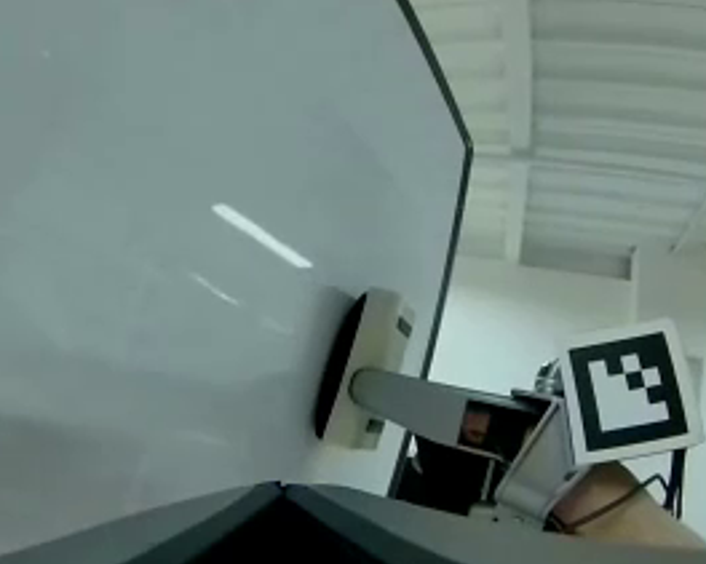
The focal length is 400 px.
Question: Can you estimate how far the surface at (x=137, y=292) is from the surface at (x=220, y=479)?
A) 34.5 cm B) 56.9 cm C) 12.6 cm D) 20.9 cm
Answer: C

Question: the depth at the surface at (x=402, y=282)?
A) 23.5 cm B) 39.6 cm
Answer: B

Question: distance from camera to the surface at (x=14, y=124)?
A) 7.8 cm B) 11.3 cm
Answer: B

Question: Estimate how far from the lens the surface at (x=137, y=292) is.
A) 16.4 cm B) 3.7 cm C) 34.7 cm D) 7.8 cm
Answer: A

